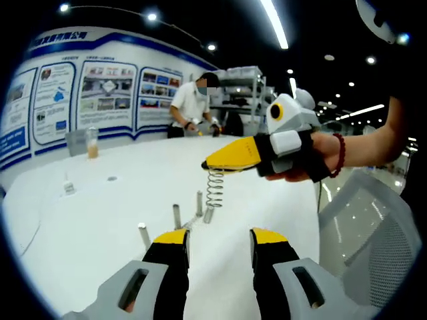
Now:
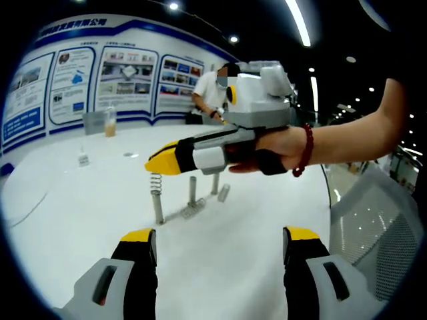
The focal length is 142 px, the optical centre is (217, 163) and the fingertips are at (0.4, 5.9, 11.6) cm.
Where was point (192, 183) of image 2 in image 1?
[176, 209]
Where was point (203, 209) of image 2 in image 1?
[191, 232]
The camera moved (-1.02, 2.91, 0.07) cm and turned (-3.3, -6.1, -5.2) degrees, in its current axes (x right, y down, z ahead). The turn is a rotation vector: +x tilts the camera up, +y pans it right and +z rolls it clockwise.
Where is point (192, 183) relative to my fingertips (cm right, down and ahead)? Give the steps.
Same point in image 1: (176, 209)
Lens distortion: too large to triangulate
Estimated depth ≈ 23.0 cm
Right of the camera = (x - centre x) * depth / focal length = (192 - 217) * 23.0 / 142 = -4.0 cm
Down from the camera = (y - centre y) * depth / focal length = (183 - 163) * 23.0 / 142 = 3.2 cm
Offset = (right, down, depth) - fingertips = (-4.0, 3.2, 23.0) - (0.4, 5.9, 11.6) = (-4.4, -2.7, 11.4) cm
Would closing now pinch that exact spot? no
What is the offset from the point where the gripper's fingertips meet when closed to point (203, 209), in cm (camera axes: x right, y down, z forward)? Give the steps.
Same point in image 1: (191, 232)
Lens distortion: too large to triangulate
Estimated depth ≈ 24.5 cm
Right of the camera ≈ -2.4 cm
Down from the camera ≈ 8.4 cm
Offset = (right, down, depth) - fingertips = (-2.4, 8.4, 24.5) - (0.4, 5.9, 11.6) = (-2.8, 2.5, 12.9) cm
Would closing now pinch that exact spot? no
